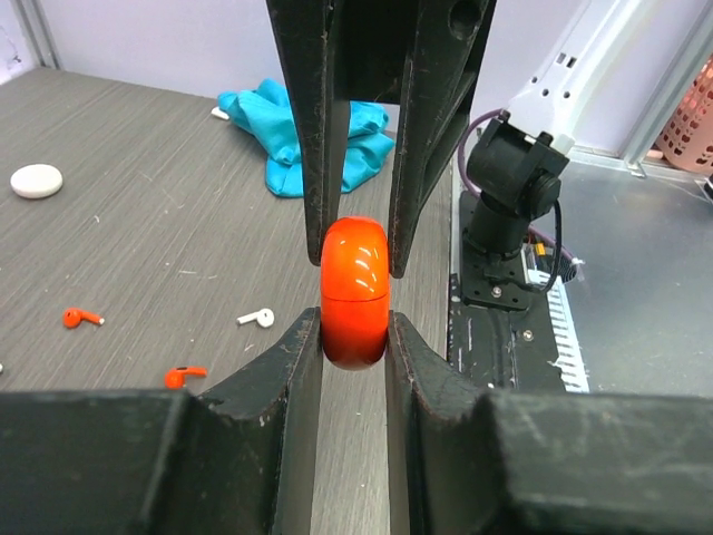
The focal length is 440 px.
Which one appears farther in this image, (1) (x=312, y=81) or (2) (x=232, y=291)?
(2) (x=232, y=291)

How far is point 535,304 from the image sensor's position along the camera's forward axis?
0.460m

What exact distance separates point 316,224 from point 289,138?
0.467 m

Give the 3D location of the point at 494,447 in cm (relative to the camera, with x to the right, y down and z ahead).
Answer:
(1.2, 1.6, 3.9)

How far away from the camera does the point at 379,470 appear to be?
12.73 inches

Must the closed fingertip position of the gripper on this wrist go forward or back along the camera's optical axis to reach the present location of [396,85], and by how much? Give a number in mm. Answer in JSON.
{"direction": "forward", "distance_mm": 23}

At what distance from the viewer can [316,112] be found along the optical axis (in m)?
0.131

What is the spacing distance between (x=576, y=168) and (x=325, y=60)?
0.667 meters

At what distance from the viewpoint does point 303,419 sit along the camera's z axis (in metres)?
0.094

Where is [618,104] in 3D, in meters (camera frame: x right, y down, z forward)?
(0.408, -0.257, 0.672)

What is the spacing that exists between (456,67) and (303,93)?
44mm

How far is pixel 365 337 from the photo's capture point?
0.123 meters

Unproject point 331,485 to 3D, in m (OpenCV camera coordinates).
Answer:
(-0.018, 0.155, 0.312)

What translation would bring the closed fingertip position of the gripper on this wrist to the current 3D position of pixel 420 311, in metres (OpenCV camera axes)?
(0.066, 0.025, 0.290)

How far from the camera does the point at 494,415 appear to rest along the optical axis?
3.9 cm

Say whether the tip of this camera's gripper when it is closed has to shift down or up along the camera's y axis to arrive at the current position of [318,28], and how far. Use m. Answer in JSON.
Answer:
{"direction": "up", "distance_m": 0.085}

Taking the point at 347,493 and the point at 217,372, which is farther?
the point at 217,372

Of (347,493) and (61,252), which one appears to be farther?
(61,252)

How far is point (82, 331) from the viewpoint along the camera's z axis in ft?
1.240

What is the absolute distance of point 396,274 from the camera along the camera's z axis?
0.502 ft

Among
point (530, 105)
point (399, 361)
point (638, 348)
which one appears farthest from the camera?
point (638, 348)

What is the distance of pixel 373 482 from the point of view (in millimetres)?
317

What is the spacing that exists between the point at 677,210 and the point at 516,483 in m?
0.753

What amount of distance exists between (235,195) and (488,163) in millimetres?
301

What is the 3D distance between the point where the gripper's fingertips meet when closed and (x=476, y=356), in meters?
0.288

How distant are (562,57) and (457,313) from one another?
0.251m

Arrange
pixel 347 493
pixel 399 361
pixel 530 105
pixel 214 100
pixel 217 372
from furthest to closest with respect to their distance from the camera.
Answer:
1. pixel 214 100
2. pixel 530 105
3. pixel 217 372
4. pixel 347 493
5. pixel 399 361
